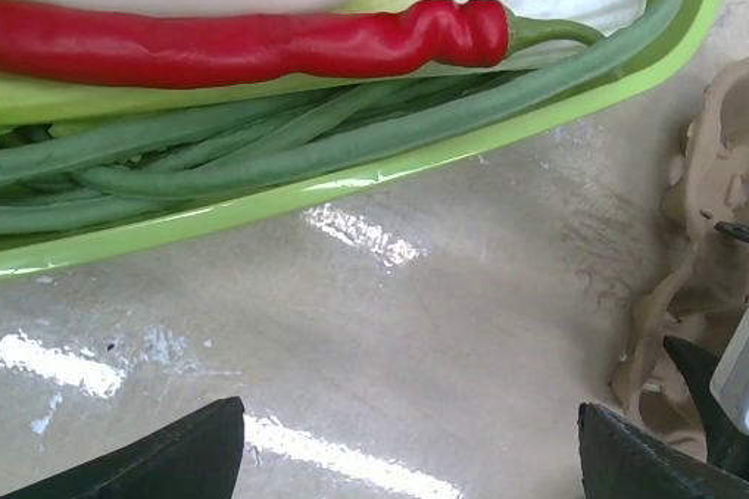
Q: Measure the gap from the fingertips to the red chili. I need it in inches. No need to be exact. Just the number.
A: 6
